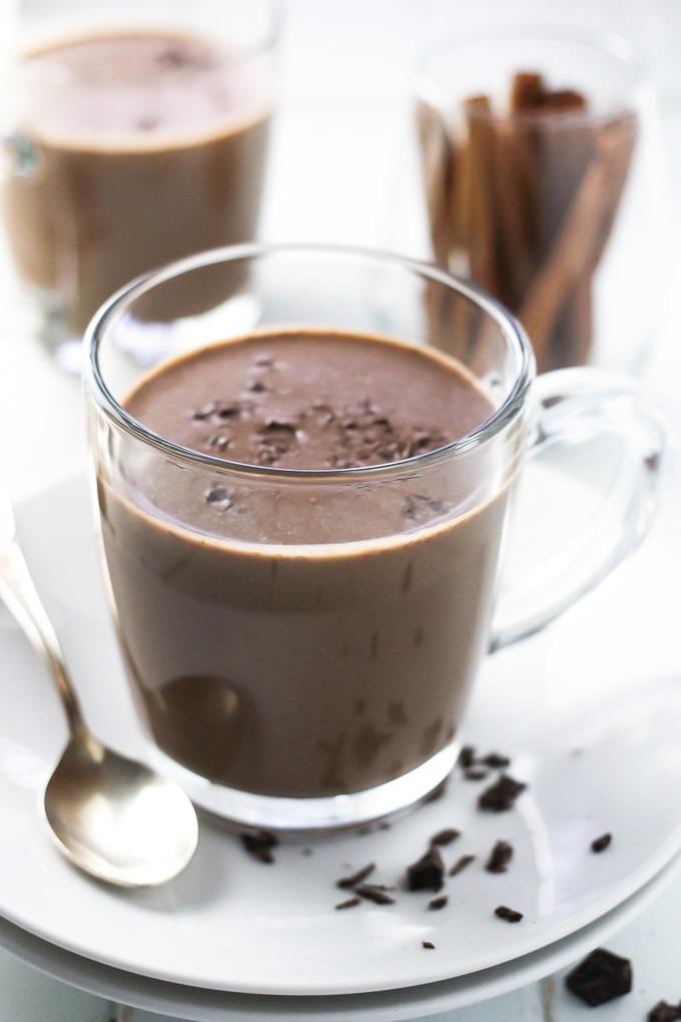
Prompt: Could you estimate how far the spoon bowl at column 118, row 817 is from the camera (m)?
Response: 0.385 meters.

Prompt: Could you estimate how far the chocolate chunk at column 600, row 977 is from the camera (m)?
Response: 0.374 meters.

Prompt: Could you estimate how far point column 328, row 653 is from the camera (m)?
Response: 0.368 meters.

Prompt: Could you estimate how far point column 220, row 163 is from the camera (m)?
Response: 0.536 meters.

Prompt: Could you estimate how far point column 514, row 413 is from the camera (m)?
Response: 0.369 meters.

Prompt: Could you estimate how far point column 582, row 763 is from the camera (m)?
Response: 0.398 meters.

